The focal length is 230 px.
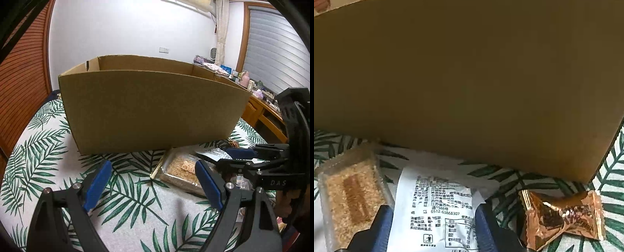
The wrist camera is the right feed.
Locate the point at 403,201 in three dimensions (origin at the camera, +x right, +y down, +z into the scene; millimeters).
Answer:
(-36, 43, 121)

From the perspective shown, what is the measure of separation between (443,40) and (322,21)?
7.4 centimetres

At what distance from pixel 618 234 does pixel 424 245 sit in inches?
4.88

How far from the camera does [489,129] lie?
5.36 inches

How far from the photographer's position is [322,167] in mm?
151

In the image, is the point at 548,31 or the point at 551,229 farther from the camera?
the point at 551,229

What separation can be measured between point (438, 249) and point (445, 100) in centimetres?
8.1

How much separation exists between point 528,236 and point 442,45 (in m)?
0.106

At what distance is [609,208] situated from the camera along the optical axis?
0.130 meters

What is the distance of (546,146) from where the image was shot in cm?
13.1

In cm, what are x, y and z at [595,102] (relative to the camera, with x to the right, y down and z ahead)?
(6.1, -1.2, 9.8)

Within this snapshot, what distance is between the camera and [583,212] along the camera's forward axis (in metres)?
0.120

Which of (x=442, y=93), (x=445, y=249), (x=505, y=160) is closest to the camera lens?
(x=445, y=249)

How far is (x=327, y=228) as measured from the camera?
0.134 metres

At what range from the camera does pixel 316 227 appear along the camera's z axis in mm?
134

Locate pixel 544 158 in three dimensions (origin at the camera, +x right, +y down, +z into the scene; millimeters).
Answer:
(48, 19, 139)

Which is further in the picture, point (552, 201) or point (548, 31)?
point (552, 201)

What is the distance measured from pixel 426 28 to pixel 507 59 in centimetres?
3.9

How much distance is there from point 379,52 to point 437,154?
0.091 meters

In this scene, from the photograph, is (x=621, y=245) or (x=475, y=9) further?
(x=621, y=245)

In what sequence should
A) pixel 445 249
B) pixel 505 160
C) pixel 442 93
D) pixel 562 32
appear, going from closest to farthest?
1. pixel 562 32
2. pixel 445 249
3. pixel 442 93
4. pixel 505 160

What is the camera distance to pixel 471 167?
6.49 inches

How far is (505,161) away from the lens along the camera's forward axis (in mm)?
155
